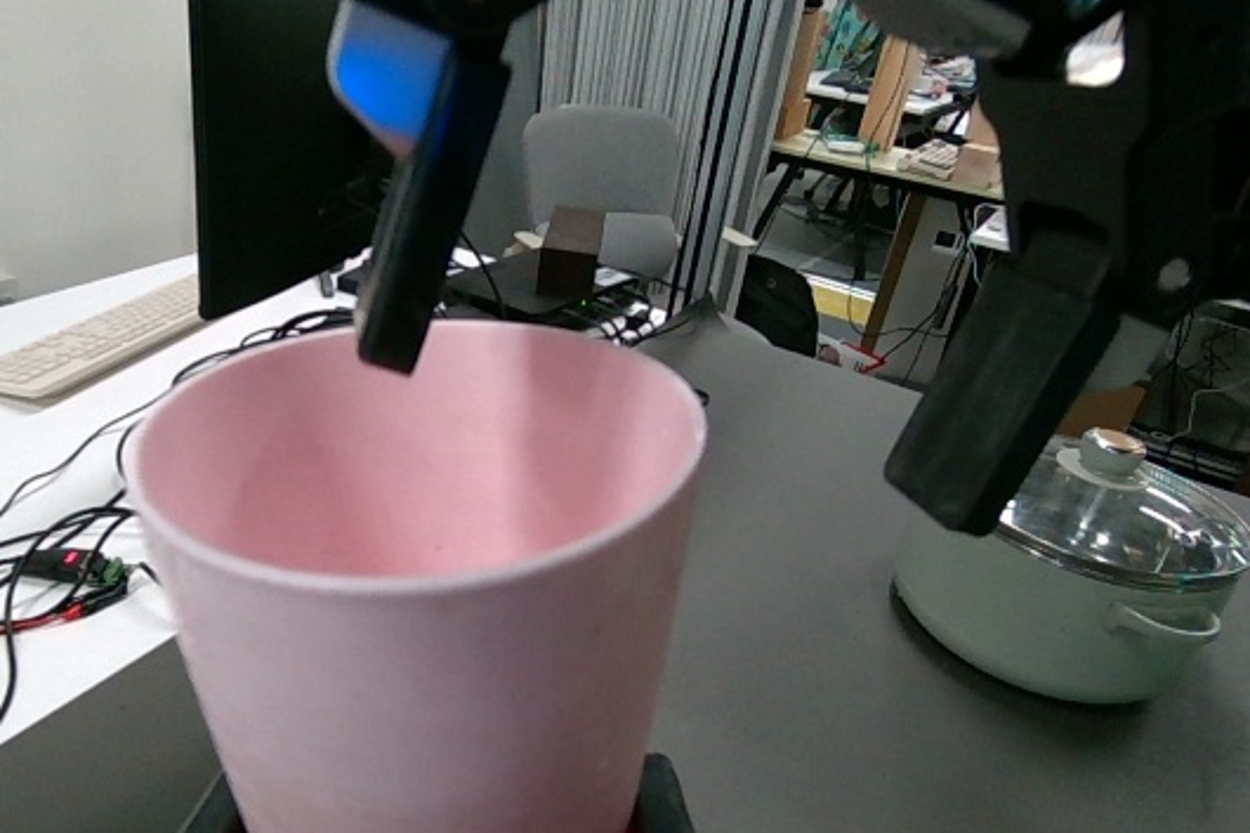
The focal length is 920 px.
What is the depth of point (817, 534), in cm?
91.6
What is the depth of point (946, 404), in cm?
18.6
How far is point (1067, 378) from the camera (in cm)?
16.7
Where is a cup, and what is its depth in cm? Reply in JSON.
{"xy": [432, 626], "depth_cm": 8.4}
